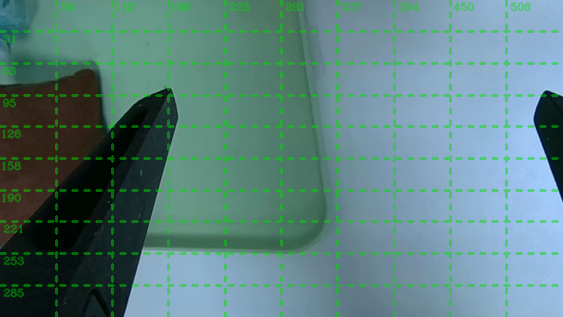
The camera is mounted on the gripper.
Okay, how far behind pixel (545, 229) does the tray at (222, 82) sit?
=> About 4.4 centimeters
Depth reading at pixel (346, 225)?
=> About 31.0 centimeters
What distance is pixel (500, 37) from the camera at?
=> About 24.8 centimeters
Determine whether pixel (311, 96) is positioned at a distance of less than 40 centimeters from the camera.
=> Yes
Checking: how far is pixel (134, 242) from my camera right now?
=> About 10.3 centimeters
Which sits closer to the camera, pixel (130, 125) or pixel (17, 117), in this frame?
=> Pixel (130, 125)
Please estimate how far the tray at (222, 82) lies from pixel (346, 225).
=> About 12.3 centimeters
